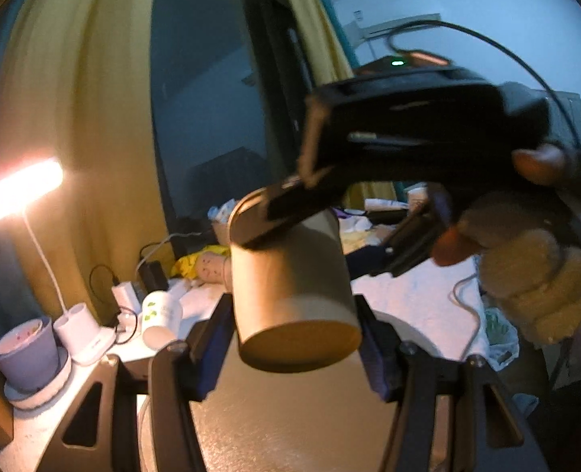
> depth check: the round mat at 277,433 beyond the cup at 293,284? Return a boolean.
true
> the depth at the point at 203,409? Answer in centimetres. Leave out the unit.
19.2
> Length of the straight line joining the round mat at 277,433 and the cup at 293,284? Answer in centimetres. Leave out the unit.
15.8
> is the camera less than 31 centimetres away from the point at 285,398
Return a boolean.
true
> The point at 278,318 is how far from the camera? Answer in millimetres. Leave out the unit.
86
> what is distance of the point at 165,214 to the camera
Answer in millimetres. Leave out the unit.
557
